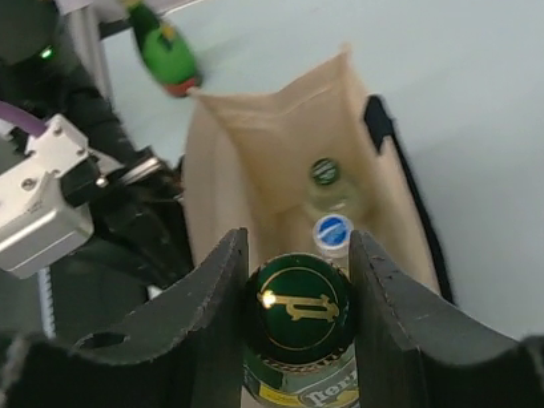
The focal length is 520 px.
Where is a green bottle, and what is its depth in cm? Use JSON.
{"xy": [169, 60], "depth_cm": 67.3}
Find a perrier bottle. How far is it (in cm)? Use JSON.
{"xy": [298, 312], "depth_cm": 11.8}
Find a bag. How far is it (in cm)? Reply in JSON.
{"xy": [254, 144], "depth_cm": 48.1}
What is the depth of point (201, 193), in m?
0.410
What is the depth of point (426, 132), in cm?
66.0
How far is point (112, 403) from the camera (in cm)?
4.7
